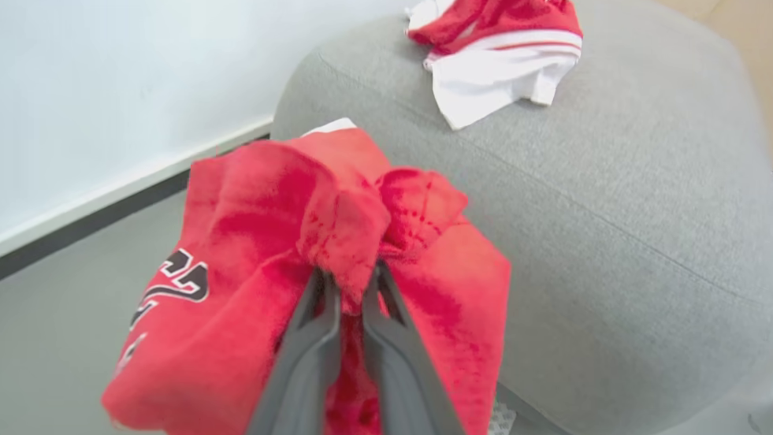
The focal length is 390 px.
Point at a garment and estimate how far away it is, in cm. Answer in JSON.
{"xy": [497, 23], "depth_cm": 34.1}
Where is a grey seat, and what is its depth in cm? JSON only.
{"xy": [616, 179], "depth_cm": 32.9}
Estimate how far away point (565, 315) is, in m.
0.346
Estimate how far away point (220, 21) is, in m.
0.561
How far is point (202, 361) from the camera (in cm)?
8.4
